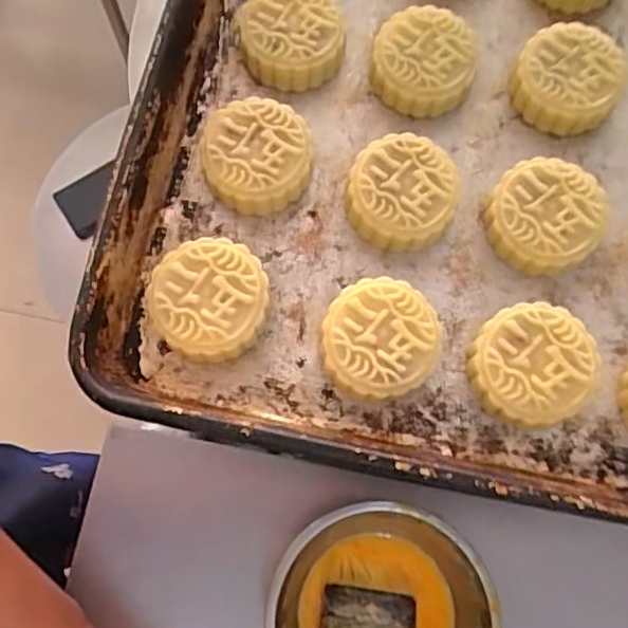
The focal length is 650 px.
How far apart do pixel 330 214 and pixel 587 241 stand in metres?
0.150

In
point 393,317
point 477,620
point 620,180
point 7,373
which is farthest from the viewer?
point 7,373

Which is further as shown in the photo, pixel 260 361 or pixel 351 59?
pixel 351 59

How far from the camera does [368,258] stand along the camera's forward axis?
39.8cm

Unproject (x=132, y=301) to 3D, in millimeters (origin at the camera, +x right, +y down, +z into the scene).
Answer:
(-107, -7, 384)

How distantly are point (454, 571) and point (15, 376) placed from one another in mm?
1188

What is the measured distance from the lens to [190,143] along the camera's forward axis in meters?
0.411

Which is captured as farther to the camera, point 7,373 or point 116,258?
point 7,373

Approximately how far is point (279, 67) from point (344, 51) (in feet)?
0.154

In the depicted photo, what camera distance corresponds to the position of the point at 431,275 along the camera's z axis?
0.394m

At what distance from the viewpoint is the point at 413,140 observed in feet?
1.274

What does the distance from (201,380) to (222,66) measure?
0.208 m

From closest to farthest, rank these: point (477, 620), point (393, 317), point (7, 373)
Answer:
point (393, 317) → point (477, 620) → point (7, 373)

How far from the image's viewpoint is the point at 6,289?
133.2cm

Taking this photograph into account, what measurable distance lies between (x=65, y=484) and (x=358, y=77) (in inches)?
17.82

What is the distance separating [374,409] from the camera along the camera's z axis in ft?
1.221

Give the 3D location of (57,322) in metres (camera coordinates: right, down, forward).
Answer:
(-0.523, 0.018, 1.332)

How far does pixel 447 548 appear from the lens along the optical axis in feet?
1.621

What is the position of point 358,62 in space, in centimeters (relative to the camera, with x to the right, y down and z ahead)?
(3.0, -16.8, 43.7)

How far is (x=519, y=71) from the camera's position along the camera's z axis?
0.408m

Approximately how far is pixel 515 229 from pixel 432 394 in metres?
0.106

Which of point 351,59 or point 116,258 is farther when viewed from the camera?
point 351,59

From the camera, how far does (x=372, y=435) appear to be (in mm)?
368
